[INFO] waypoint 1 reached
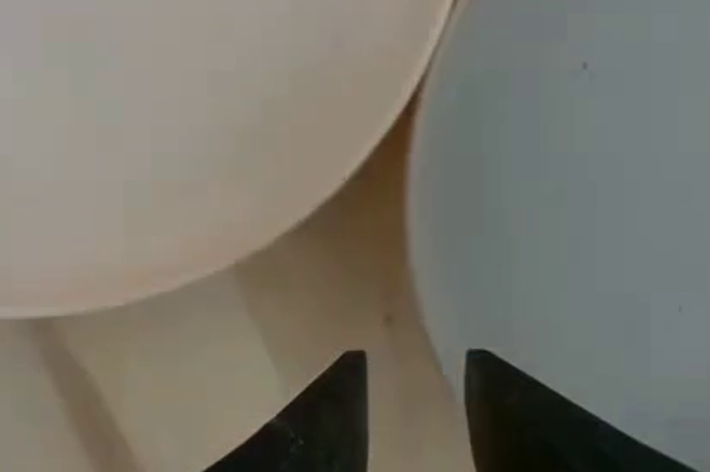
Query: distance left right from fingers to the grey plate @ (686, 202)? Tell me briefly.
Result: It comes to 8.1 centimeters right.
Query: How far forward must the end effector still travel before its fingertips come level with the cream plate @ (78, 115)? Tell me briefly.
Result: 3.6 centimeters along the approach axis.
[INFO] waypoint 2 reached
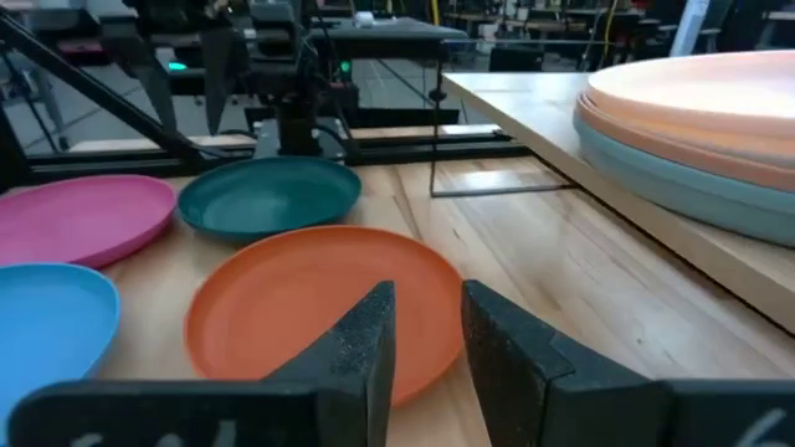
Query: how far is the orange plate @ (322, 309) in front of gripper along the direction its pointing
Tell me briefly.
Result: 18.0 centimeters from the fingertips.
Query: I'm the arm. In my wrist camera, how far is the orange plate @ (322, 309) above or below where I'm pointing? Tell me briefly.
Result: Target offset 12.0 centimeters down.
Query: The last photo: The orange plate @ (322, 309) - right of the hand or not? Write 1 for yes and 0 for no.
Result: 0
